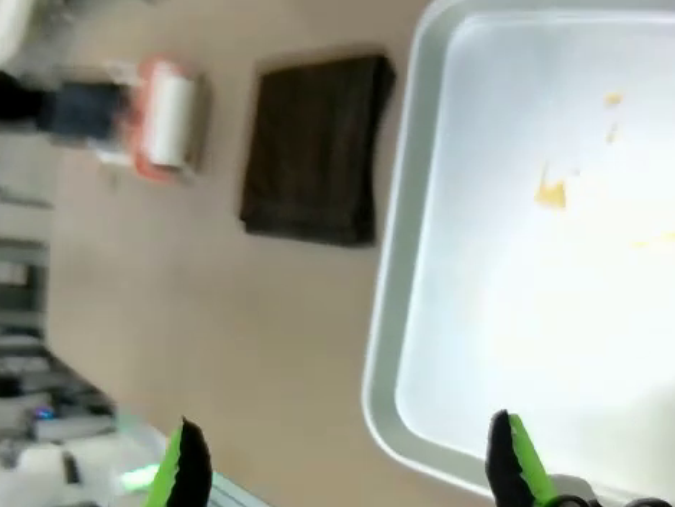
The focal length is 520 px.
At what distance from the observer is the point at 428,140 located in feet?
1.29

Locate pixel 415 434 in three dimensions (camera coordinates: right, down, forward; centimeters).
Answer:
(6.0, 13.9, 38.6)

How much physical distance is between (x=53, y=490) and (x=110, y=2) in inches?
107.67

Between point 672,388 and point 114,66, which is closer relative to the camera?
point 672,388

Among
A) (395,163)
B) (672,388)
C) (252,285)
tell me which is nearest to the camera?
(672,388)

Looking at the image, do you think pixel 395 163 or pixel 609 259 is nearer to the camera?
pixel 609 259

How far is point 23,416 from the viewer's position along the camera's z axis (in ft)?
6.61

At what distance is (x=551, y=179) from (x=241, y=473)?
42.3 cm

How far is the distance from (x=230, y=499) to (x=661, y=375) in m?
0.65

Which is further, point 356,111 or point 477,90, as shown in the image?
point 356,111

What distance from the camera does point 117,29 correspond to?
77.8 centimetres

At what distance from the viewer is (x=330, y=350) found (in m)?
0.46

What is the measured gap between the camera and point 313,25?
0.49 m

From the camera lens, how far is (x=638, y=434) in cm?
28.6

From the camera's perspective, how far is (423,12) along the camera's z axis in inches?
16.32

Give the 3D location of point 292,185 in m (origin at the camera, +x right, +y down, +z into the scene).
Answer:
(-0.041, -0.063, 0.484)

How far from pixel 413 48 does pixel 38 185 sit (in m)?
3.16

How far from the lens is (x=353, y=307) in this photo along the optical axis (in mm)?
443

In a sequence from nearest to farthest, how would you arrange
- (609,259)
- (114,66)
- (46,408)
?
(609,259) < (114,66) < (46,408)

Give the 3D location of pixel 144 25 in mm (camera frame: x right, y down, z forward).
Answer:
(-292, -352, 717)

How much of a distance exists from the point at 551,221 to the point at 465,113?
4.23 inches

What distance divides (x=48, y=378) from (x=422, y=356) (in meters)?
2.27

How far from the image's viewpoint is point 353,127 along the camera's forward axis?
439 millimetres
